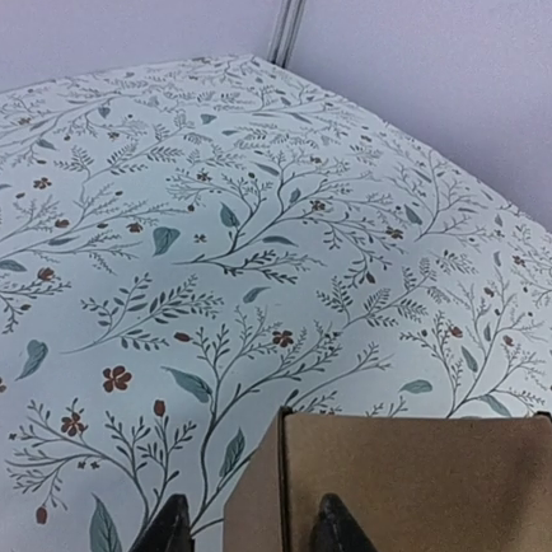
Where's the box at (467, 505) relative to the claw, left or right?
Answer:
Right
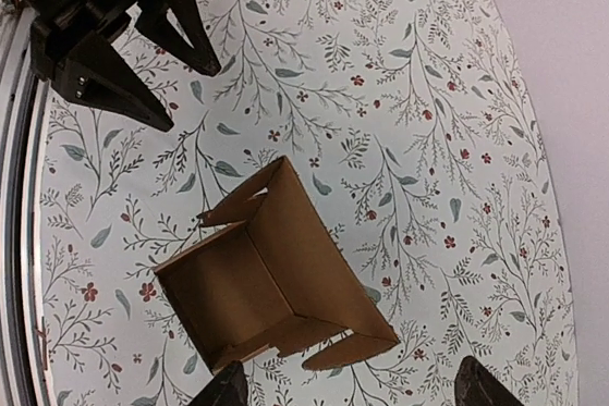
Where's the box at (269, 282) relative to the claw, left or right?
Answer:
Left
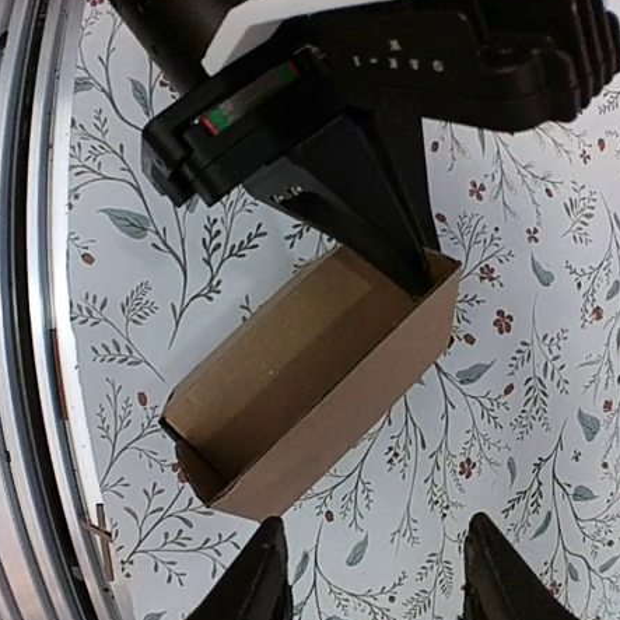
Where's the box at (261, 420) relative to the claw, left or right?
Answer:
Left
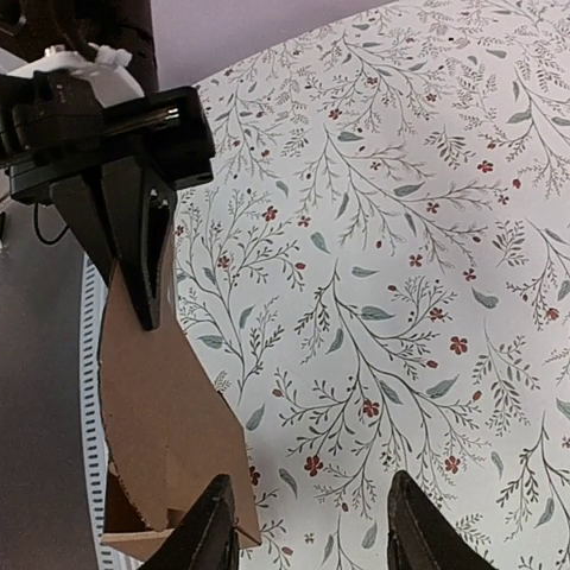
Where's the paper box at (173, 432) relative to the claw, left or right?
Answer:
Left
